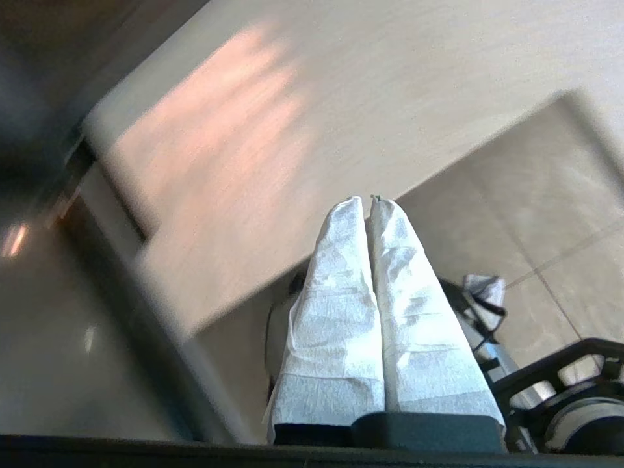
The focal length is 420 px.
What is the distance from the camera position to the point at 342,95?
1.206 feet

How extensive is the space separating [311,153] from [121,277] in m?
0.230

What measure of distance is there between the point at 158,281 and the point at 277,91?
21.8 cm

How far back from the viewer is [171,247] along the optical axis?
1.371 ft

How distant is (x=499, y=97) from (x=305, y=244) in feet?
0.685

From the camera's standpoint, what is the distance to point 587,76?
0.329 meters

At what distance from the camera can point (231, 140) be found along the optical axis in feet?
1.295

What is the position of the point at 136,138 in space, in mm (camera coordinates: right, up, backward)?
(-172, 93, -416)

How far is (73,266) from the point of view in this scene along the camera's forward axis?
43.5cm

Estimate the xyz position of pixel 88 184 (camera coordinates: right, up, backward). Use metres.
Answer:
(-0.224, 0.049, -0.426)

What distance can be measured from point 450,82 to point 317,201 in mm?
152

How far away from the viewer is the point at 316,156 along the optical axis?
1.242 ft

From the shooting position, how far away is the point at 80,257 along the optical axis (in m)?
0.432

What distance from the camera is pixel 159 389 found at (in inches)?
17.75

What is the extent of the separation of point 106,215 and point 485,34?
38.7 centimetres

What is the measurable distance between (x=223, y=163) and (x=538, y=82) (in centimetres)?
28.2

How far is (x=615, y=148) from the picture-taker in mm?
332

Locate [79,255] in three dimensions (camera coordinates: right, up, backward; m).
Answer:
(-0.236, -0.022, -0.432)
